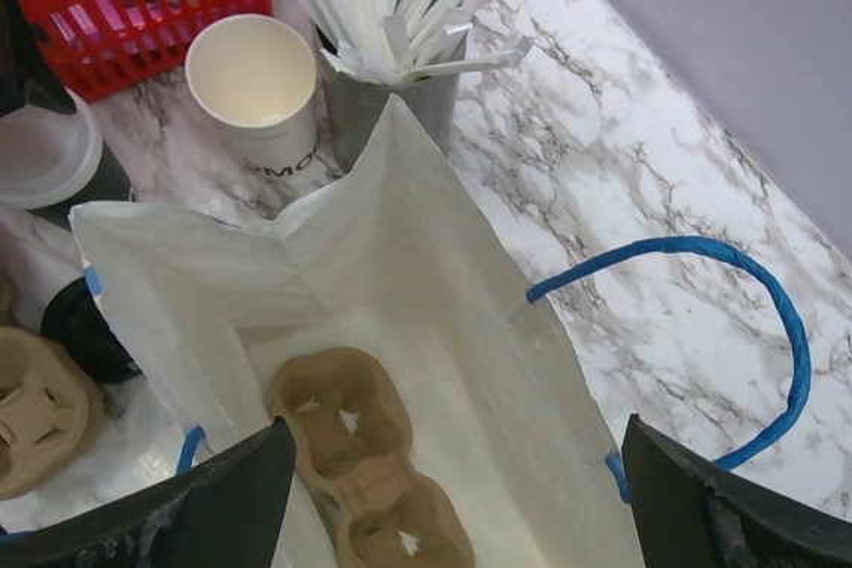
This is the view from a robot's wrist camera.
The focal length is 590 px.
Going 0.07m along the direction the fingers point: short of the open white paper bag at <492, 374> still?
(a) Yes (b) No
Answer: (a)
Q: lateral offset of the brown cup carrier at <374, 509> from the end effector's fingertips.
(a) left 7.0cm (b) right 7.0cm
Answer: (a)
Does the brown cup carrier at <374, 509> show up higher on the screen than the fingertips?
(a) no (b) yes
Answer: (a)
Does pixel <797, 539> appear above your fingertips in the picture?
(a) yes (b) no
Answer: (b)
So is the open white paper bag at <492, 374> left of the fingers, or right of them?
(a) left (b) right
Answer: (b)
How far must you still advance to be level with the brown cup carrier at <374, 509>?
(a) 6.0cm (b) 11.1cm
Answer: (b)
